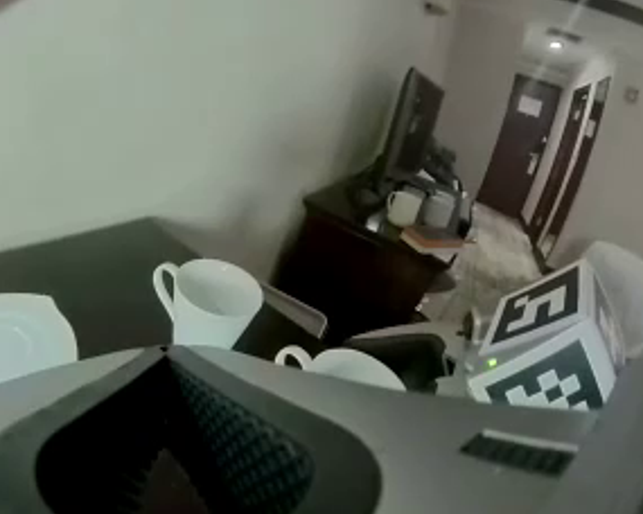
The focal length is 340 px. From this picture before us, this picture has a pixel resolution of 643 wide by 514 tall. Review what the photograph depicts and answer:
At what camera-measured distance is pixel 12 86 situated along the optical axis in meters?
0.237

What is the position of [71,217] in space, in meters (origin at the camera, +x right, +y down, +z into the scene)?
(-0.356, -0.045, 0.404)

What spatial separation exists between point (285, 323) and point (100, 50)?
1.440ft

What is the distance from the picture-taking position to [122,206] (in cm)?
48.7

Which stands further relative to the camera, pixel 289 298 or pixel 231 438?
pixel 289 298

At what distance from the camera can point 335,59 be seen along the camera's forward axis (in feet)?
3.119

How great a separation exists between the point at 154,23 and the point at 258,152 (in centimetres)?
43.3

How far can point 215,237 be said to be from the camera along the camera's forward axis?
795mm

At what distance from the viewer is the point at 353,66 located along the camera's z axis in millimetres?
1091

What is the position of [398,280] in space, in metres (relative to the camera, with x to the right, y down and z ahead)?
(0.230, 0.072, 1.119)

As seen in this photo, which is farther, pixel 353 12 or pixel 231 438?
pixel 353 12

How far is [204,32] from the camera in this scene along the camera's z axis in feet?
1.525

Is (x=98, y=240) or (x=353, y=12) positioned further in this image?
(x=353, y=12)

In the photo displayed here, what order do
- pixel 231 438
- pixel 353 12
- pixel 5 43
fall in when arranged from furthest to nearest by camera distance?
pixel 353 12 > pixel 5 43 > pixel 231 438

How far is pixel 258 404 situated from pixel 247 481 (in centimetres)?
2.0

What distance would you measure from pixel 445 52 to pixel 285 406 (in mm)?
3492

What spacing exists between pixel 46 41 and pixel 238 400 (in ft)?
1.407

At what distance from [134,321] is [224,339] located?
0.414ft

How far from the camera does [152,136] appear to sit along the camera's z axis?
18.62 inches

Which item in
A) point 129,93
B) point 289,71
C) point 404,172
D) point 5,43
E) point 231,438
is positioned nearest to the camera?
point 231,438

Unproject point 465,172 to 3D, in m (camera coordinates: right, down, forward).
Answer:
(1.540, -0.809, 3.736)

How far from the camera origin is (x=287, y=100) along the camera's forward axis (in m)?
0.804

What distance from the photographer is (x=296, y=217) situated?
47.61 inches
